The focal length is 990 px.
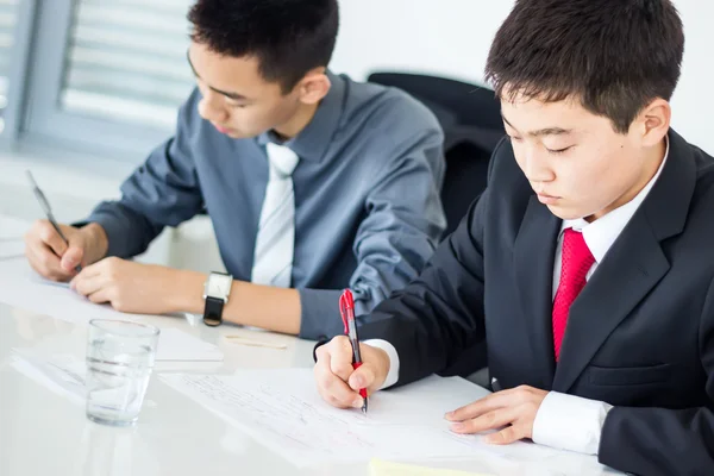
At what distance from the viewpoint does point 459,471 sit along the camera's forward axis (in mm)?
1092

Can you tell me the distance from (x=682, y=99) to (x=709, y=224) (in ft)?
3.21

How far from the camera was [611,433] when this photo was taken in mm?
1198

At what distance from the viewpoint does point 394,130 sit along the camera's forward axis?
1953 mm

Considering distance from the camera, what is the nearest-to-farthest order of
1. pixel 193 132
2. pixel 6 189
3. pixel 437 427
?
pixel 437 427, pixel 193 132, pixel 6 189

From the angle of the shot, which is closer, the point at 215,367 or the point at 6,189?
the point at 215,367

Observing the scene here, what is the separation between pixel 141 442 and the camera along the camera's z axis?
3.41ft

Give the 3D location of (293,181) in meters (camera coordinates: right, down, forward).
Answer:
(-0.13, -0.11, 2.01)

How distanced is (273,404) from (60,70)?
8.02 feet

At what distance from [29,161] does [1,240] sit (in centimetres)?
119

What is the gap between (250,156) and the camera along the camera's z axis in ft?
6.69

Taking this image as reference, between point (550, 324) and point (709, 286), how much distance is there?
0.24m

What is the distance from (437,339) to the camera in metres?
1.52

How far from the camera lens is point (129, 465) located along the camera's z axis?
3.17ft

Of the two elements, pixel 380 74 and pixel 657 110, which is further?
pixel 380 74

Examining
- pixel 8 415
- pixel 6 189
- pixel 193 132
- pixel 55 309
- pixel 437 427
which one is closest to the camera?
pixel 8 415

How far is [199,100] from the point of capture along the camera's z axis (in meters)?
2.12

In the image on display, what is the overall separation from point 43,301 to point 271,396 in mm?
492

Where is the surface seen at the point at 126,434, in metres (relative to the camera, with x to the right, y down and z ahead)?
(-0.25, 0.21, 1.05)

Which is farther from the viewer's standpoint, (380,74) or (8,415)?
(380,74)

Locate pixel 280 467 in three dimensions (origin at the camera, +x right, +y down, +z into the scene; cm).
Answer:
(-8, 24, 103)

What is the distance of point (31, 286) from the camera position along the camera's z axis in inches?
64.2

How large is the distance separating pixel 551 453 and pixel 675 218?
361 millimetres
